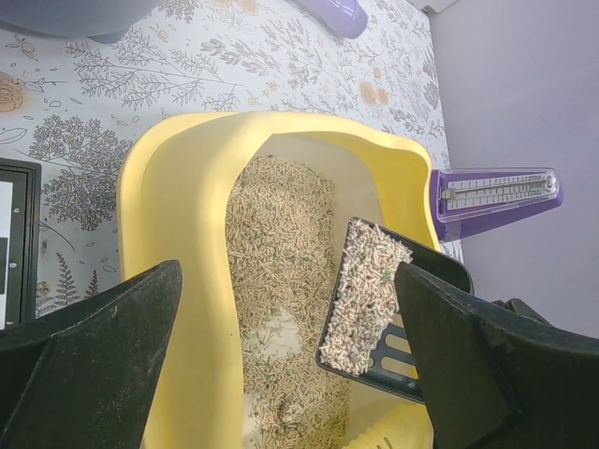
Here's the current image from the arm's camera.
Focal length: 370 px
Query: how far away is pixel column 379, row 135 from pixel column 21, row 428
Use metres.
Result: 0.287 meters
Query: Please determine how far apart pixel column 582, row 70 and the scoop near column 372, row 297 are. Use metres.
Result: 0.635 meters
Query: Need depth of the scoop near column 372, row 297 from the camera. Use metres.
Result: 0.233 meters
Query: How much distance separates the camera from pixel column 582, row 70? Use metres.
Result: 0.595 meters
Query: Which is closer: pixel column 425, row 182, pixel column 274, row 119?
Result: pixel column 274, row 119
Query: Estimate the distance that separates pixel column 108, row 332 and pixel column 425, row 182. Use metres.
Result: 0.295 meters
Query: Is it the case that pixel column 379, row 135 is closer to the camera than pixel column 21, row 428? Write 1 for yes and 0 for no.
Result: 0
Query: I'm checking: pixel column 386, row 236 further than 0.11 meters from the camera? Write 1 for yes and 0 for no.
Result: 1
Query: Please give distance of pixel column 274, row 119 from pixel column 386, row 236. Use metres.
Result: 0.106 meters
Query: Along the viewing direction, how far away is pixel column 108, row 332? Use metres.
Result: 0.091 meters
